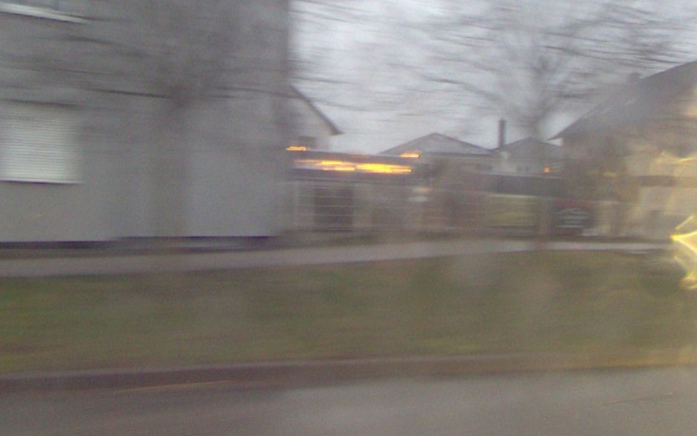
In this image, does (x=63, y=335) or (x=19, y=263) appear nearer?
(x=63, y=335)

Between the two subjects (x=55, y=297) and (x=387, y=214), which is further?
(x=387, y=214)

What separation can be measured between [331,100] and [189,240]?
26.0 feet

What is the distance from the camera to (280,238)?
59.7 feet

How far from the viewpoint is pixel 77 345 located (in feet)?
23.3

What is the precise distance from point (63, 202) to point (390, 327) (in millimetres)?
8645

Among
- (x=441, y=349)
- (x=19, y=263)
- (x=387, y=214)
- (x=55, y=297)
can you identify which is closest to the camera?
(x=441, y=349)

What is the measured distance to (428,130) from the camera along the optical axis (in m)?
14.0

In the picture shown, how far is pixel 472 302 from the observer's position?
32.9 feet

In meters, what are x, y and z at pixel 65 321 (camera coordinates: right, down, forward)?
(-2.92, 1.02, 7.95)

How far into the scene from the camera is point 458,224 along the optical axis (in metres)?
20.6

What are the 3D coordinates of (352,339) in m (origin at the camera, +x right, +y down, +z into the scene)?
(0.02, 1.15, 7.89)

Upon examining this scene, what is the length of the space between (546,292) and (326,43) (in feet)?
15.1

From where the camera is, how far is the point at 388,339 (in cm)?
805

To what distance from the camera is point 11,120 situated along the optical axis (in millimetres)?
14211

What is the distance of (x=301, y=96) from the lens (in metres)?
10.2

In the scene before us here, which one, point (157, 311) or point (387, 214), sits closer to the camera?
point (157, 311)

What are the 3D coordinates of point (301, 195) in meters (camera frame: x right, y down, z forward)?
(-1.08, -0.49, 17.90)

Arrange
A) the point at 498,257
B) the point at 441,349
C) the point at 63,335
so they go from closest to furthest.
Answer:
the point at 63,335, the point at 441,349, the point at 498,257

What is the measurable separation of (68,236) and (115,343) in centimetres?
829

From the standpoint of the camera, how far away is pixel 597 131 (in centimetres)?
1398

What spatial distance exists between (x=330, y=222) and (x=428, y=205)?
2.83 m

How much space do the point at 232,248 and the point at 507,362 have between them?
9.14 m
